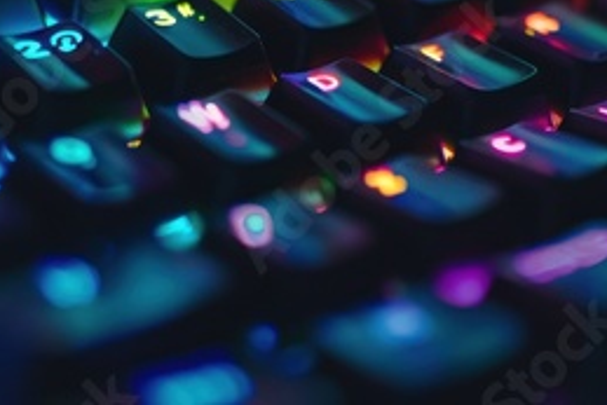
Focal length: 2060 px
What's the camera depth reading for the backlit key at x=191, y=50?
8.8 inches
